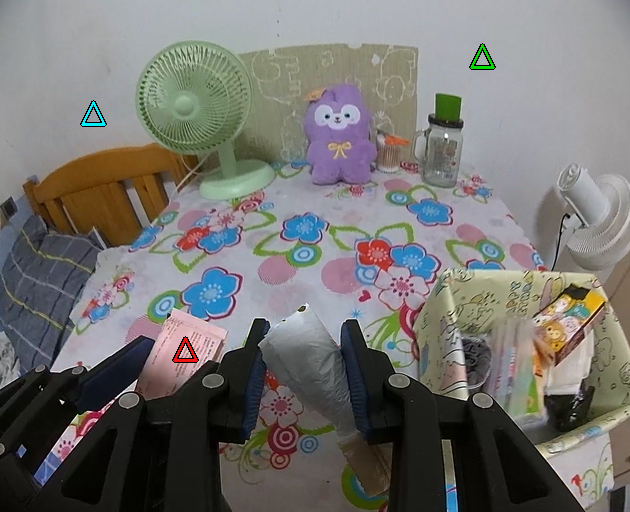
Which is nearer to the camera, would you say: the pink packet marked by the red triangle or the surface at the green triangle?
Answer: the pink packet marked by the red triangle
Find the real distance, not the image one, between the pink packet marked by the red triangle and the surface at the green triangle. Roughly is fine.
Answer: about 74 cm
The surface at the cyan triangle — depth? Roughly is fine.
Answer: about 57 cm
